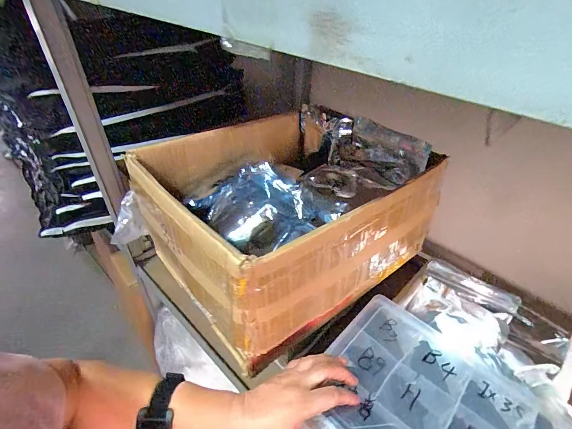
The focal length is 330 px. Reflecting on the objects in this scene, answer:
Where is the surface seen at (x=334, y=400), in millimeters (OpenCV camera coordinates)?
(51, 197, 347)

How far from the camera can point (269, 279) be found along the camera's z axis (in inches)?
12.64

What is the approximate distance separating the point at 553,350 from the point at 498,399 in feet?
0.644

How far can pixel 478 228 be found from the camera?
84.2 centimetres

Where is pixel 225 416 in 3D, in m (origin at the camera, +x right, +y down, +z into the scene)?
(-0.063, 0.209, 0.339)

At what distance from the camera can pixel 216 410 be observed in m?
0.343

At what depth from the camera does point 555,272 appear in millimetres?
764

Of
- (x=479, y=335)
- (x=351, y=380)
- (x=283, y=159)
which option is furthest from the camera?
(x=283, y=159)

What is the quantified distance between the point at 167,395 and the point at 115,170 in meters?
0.411

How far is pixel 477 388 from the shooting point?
1.287ft

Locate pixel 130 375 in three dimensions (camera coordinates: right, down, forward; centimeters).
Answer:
(-17.3, 18.0, 36.6)

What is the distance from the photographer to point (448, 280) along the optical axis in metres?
0.570

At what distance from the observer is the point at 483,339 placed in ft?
1.628

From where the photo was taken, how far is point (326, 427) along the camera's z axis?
35.5 cm

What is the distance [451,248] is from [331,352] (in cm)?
63.9

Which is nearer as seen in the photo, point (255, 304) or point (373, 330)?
point (255, 304)

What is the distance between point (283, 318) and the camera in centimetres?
36.7

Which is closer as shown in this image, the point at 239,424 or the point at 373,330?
the point at 239,424

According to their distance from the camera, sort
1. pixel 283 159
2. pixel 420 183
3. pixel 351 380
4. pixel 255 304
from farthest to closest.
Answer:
pixel 283 159
pixel 420 183
pixel 351 380
pixel 255 304

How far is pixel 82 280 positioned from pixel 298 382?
6.276 feet

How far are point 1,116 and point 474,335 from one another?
1.526 metres

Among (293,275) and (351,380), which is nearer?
(293,275)

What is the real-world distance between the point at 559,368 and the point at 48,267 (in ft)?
7.407
